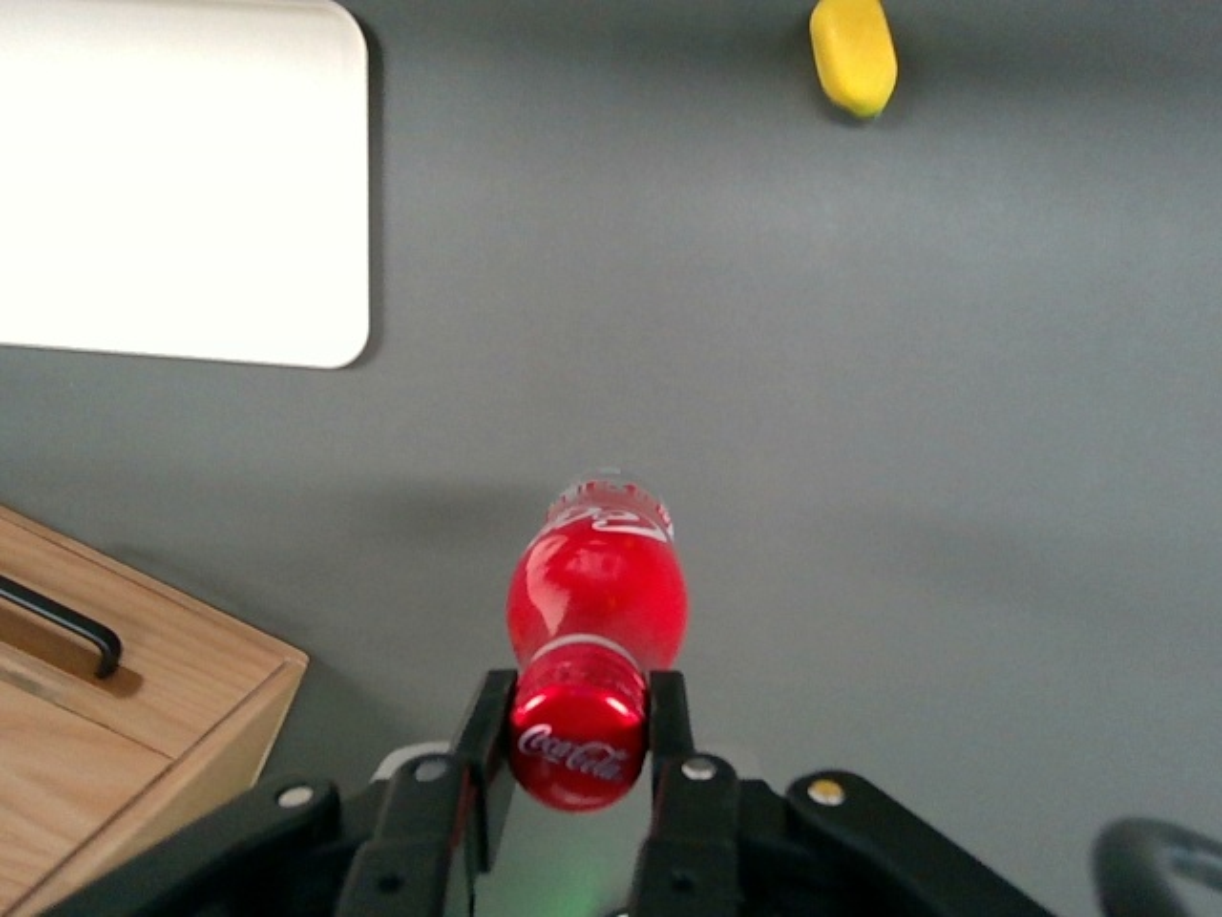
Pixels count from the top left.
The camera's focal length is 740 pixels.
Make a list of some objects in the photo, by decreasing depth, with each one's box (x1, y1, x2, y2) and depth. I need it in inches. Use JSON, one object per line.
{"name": "white rectangular tray", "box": [0, 0, 369, 367], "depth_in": 21.9}
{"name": "yellow plastic object", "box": [810, 0, 897, 118], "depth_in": 19.2}
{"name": "wooden drawer cabinet", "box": [0, 508, 307, 915], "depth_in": 18.3}

